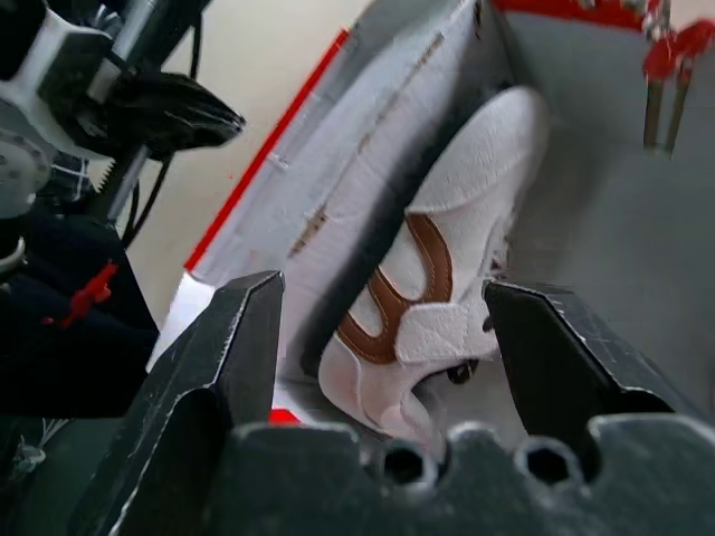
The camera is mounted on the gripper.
How far back from the lens is pixel <396, 250>?
=> About 18.1 cm.
Need depth of pixel <545, 16> from the camera.
=> About 17.8 cm.
What is the true 3D distance from pixel <526, 107> to pixel <396, 250>?
=> About 8.0 cm.
Say which is nearer to the lens: pixel <139, 135> or pixel <526, 107>.
=> Pixel <526, 107>.
I want the one farther from the camera, pixel <18, 85> or pixel <573, 329>.
=> Pixel <18, 85>.
